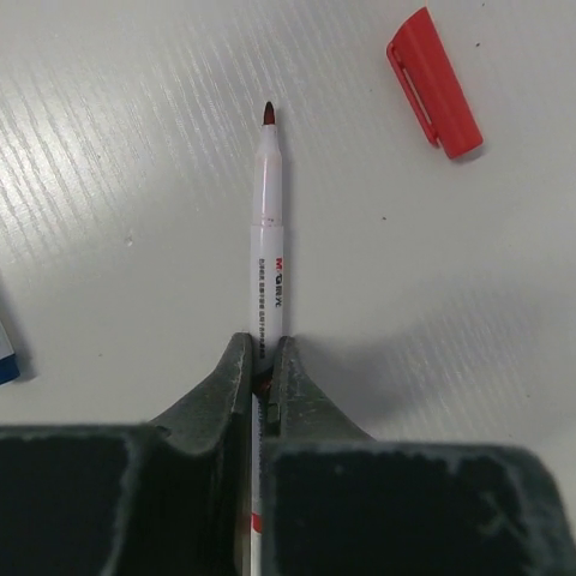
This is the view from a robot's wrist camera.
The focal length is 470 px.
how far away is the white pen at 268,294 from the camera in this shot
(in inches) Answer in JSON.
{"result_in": 5.7}
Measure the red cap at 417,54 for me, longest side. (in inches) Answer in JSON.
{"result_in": 1.5}
